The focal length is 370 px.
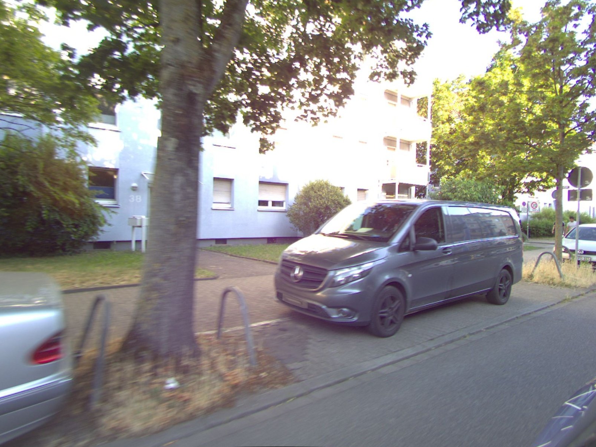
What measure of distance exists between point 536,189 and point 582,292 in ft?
110

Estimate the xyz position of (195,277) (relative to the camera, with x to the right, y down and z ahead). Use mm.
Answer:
(-2301, 1157, 8143)

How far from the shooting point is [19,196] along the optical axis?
9.76 metres

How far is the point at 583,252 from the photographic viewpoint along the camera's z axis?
38.4 feet

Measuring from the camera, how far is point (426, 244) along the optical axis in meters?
5.16

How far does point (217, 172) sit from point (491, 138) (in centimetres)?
1067

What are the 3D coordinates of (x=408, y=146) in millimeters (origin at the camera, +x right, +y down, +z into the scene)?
(7201, -4858, 24540)

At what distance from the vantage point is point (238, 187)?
17048 millimetres

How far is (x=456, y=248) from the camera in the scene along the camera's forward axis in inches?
233

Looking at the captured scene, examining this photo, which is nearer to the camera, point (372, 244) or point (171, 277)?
point (372, 244)

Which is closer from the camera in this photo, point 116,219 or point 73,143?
point 73,143

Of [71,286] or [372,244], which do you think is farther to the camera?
[71,286]

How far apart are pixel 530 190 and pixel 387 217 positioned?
106ft

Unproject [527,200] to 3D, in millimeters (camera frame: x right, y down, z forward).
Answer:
(18588, -1758, 30978)

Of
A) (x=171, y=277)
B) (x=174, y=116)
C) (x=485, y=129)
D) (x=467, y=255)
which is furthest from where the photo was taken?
(x=485, y=129)

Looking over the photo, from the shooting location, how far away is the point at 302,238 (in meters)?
5.89

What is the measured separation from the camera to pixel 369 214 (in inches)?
278

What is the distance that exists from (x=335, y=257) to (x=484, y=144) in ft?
27.9

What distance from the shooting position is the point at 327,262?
4838mm

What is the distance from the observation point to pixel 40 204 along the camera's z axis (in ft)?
32.4

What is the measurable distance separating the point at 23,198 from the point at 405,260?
1005 centimetres

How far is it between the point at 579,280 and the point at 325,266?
8054 mm

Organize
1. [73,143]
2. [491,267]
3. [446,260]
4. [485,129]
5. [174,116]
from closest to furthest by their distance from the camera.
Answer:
[174,116] → [446,260] → [491,267] → [73,143] → [485,129]
